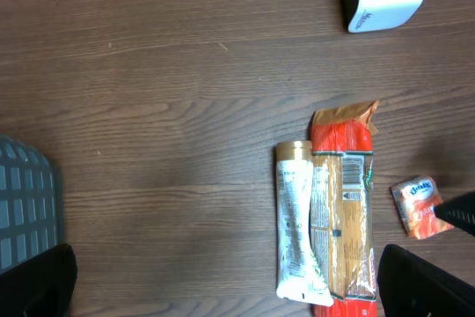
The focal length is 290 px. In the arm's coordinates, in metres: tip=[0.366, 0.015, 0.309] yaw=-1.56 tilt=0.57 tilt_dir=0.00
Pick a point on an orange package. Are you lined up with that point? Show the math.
Orange package: pixel (418, 198)
Going straight down, the gripper lands at: (220, 207)
Offset right in the image: about 0.267 m
Offset up in the image: about 0.015 m
Image right, in the arm's axes = (cos(yaw), sin(yaw)) = (cos(-1.56), sin(-1.56)) = (0.011, -1.000)
Image up, in the arm's axes = (-sin(yaw), cos(yaw)) = (1.000, 0.011)
Move = offset right * image right + offset up * image up = 0.267 * (0.011, -1.000) + 0.015 * (1.000, 0.011) = (0.018, -0.267) m
Target = tip + move = (0.366, 0.015) + (0.018, -0.267) = (0.384, -0.252) m
Length of the move = sqrt(0.018^2 + (-0.267)^2) = 0.268 m
Lined up (within 0.02 m)? 0.268 >= 0.02, so no
